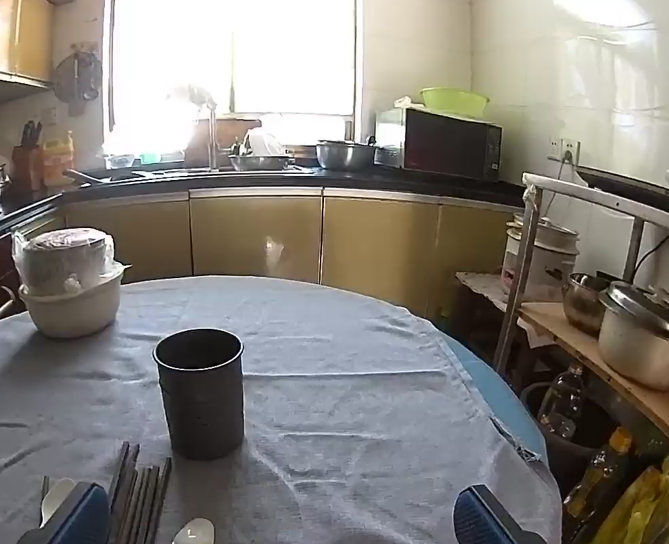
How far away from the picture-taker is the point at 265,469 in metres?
0.343

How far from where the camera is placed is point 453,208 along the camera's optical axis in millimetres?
1469

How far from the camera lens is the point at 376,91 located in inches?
73.24

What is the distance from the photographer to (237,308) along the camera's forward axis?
2.297ft

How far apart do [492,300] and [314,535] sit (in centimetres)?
109.1

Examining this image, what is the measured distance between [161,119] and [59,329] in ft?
4.862

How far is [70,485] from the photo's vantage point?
28.3 centimetres

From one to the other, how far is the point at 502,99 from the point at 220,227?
4.490 feet

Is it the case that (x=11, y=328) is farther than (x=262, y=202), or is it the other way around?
(x=262, y=202)

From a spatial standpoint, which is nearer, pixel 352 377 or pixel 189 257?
pixel 352 377

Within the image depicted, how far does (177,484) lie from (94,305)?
360 mm

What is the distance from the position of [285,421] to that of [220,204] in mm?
998

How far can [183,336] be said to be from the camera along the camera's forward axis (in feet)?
1.238

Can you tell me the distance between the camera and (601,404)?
90.4cm

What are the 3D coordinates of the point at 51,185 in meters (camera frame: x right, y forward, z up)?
(-1.206, 1.507, 0.454)

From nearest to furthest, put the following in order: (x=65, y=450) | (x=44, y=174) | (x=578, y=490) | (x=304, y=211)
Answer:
(x=65, y=450) < (x=578, y=490) < (x=304, y=211) < (x=44, y=174)

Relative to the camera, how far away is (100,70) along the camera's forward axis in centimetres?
150.7

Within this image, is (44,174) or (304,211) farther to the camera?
(44,174)

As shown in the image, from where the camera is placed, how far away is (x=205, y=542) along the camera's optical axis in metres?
0.255

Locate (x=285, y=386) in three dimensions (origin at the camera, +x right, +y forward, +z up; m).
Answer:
(-0.058, 0.482, -0.136)

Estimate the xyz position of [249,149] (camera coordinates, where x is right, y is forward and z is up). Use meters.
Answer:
(-0.303, 1.500, 0.468)

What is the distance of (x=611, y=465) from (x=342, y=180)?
111.5 centimetres

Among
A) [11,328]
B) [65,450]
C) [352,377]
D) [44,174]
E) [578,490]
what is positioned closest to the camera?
[65,450]
